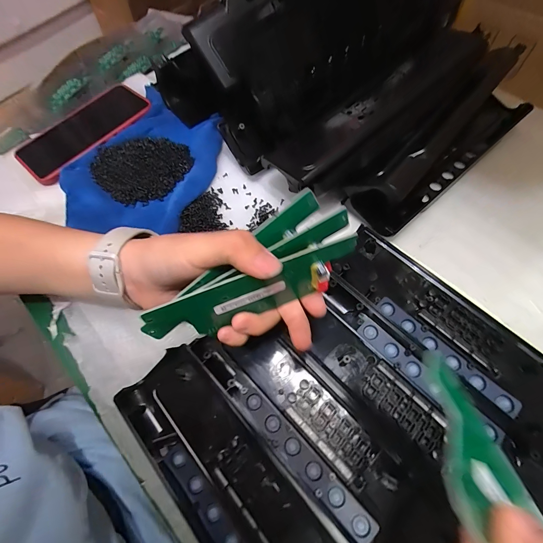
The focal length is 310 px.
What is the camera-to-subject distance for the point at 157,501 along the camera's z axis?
0.777ft

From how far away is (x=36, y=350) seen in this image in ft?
4.152

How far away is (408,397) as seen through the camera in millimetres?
248

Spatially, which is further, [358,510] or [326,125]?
[326,125]

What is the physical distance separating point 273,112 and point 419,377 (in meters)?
0.289

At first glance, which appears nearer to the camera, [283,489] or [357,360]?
[283,489]

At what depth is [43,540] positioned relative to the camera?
0.602 ft

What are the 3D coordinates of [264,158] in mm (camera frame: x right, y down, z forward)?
(-7, -112, 305)

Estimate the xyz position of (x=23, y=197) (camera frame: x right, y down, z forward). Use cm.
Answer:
(-28.7, -8.6, 35.8)

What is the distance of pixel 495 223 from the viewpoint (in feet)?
1.019

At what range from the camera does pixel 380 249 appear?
0.986 feet

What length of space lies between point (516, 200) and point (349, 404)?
27.2cm

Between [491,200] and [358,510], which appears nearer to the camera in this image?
[358,510]

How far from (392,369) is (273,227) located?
0.526ft

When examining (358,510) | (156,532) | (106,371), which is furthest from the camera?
(156,532)

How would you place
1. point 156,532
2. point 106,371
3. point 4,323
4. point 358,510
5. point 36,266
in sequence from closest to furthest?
point 358,510 < point 36,266 < point 106,371 < point 156,532 < point 4,323

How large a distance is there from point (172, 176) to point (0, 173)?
0.215m

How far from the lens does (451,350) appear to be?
261mm

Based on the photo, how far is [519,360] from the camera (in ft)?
0.833

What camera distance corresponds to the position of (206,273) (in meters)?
0.193

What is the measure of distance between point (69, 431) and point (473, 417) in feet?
1.308

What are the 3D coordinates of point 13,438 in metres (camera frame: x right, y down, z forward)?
(-0.182, 0.118, 0.219)

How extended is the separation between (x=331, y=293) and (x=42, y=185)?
0.350 m
